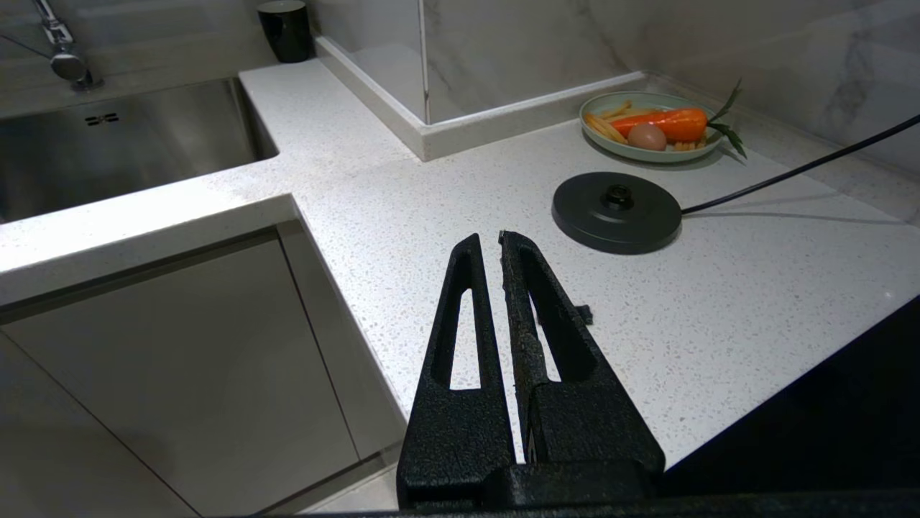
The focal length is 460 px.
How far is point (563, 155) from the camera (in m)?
0.625
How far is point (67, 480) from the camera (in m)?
0.689
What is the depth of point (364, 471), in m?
1.113
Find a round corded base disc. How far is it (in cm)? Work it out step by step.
Position in the image: (614, 211)
Edges: (553, 205), (680, 221)
Size in pixels = √((680 - 553)² + (221 - 205)²) = 128 px
Physical size ≈ 13.5 cm
Distance from the camera = focal length × physical size / size in pixels = 460 × 13.5 / 128 = 48.5 cm
